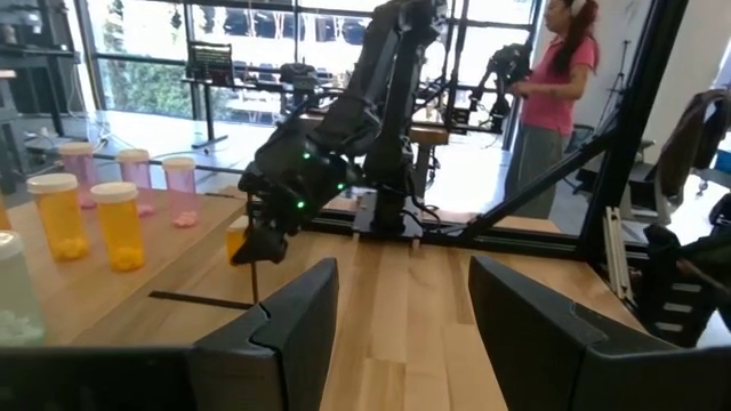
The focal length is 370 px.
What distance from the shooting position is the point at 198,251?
31.9cm

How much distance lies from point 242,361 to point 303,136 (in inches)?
16.40

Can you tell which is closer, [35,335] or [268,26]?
[35,335]

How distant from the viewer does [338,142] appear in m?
0.476

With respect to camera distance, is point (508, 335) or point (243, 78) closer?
point (508, 335)

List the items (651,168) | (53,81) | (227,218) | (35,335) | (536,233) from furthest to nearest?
(53,81)
(651,168)
(536,233)
(227,218)
(35,335)

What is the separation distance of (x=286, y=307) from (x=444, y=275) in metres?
0.529

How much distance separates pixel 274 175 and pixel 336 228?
0.832ft

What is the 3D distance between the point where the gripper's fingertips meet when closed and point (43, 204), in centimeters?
27.9

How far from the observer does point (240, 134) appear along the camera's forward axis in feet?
13.868

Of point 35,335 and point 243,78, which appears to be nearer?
point 35,335

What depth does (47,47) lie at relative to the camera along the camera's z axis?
323.0cm

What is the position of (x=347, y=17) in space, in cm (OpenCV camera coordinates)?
(-21.7, -192.4, 370.2)

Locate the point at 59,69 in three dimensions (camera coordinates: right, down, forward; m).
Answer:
(-2.885, -1.305, 3.413)

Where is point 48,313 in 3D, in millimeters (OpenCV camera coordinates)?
(-193, 63, 220)

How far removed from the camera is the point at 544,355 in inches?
2.67

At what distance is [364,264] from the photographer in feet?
1.941

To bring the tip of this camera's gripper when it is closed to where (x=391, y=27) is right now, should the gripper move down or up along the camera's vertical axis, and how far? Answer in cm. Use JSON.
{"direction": "up", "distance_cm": 27.5}

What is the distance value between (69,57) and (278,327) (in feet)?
15.533

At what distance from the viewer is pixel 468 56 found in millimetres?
3231

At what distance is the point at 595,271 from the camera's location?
627mm

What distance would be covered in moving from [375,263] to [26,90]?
157.94 inches

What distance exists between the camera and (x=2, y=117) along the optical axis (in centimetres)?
262.4

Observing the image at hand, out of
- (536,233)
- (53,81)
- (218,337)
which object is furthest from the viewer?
(53,81)

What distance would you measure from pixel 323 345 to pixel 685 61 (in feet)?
13.328

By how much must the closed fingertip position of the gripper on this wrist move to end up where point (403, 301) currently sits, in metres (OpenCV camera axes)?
(0.037, 0.108, 0.398)

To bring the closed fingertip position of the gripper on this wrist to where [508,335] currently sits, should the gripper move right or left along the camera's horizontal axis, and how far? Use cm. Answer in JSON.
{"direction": "right", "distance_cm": 2.1}
